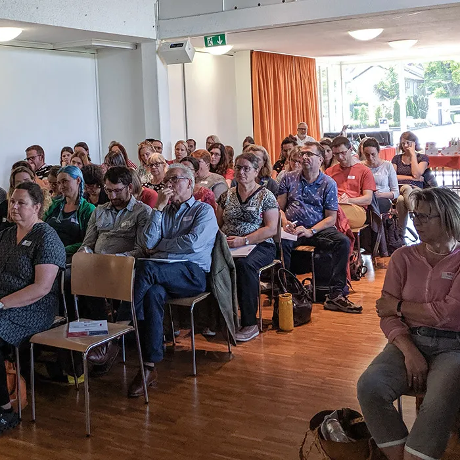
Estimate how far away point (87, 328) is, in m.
3.643
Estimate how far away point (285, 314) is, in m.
4.996
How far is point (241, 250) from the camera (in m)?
4.762
